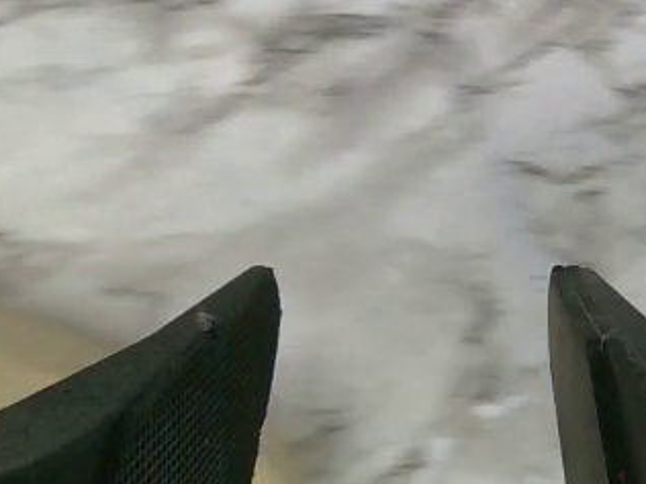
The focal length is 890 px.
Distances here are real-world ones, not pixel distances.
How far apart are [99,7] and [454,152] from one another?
4.52 inches

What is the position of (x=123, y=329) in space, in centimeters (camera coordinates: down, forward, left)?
(2.6, 28.2, 5.9)

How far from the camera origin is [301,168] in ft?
0.90

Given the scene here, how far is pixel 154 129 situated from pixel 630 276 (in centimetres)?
15.4

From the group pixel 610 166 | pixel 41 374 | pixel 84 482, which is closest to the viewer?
pixel 84 482

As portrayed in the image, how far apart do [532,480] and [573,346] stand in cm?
18.0

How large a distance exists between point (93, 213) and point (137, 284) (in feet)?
0.08

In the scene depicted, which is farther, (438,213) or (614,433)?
(438,213)

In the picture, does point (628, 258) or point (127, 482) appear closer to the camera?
point (127, 482)

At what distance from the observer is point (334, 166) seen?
0.897 ft

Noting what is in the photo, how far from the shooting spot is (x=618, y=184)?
0.27 meters

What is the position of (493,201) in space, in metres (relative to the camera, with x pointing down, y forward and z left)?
(-0.013, 0.272, -0.053)

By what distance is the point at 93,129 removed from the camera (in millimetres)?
275

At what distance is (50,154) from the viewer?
27.7 centimetres

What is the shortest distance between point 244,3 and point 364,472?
0.15m

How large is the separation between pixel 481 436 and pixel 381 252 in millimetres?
67

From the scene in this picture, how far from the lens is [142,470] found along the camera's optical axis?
8.7 centimetres

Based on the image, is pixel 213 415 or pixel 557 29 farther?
pixel 557 29

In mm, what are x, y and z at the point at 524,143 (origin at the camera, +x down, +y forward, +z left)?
(-30, 270, -63)

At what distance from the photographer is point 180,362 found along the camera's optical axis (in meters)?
0.10

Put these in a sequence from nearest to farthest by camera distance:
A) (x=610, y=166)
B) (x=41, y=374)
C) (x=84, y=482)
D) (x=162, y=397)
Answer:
(x=84, y=482), (x=162, y=397), (x=41, y=374), (x=610, y=166)

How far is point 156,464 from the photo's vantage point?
9.1 centimetres

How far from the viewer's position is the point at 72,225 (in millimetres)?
279
